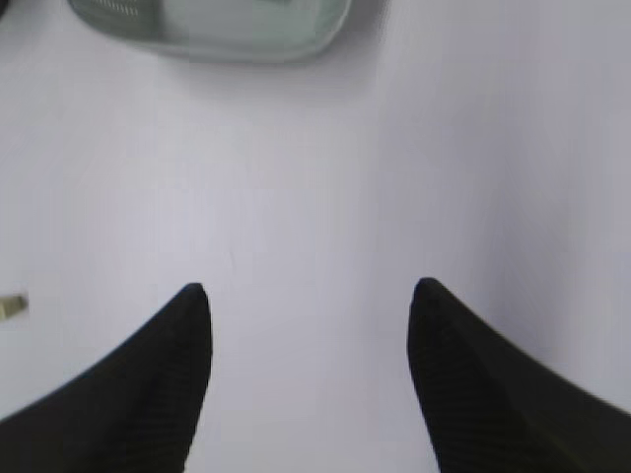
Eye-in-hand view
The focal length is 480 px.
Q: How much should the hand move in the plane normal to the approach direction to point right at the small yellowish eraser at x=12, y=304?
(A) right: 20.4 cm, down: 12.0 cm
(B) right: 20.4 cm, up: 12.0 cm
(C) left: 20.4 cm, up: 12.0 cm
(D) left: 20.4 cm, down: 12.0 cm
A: D
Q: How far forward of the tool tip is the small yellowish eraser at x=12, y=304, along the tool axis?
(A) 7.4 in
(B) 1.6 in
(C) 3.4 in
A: A
